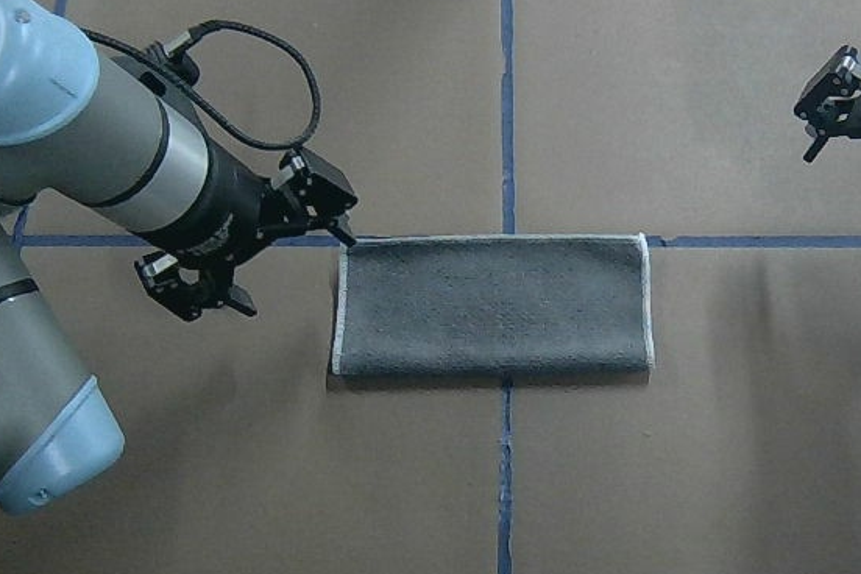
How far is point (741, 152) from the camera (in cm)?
93.1
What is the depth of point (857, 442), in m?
0.841
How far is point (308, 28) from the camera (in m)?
0.974
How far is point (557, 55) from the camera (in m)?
0.966
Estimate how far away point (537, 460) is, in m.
0.829
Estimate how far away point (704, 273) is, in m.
0.889
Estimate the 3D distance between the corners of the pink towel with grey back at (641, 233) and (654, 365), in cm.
11.3
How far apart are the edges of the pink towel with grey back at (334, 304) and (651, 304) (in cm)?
25.1
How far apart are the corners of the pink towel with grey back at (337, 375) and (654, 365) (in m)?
0.247
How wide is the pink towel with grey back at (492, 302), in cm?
11.9
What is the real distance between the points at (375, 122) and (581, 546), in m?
0.404
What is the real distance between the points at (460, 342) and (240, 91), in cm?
30.8
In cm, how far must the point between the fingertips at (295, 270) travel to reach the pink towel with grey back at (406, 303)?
9.5
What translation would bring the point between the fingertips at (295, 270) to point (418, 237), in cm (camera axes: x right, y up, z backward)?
8.4, 3.3, -7.3
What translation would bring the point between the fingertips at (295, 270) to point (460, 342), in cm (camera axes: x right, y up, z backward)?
12.1, -5.3, -3.8
